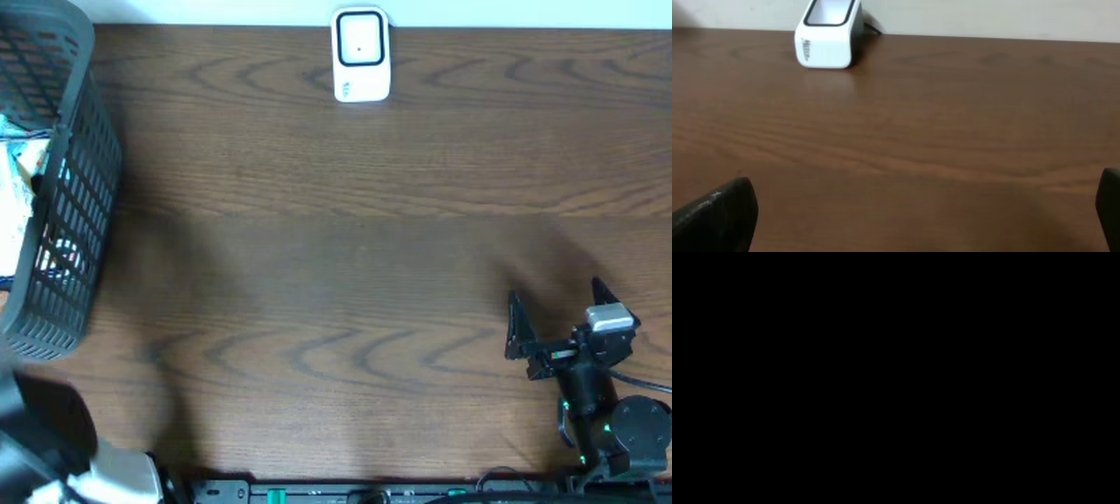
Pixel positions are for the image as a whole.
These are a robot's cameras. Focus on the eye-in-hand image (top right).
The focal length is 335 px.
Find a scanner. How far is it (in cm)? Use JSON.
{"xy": [831, 31], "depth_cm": 49.1}
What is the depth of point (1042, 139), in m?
0.358
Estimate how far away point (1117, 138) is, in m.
0.355
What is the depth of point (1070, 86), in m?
0.445
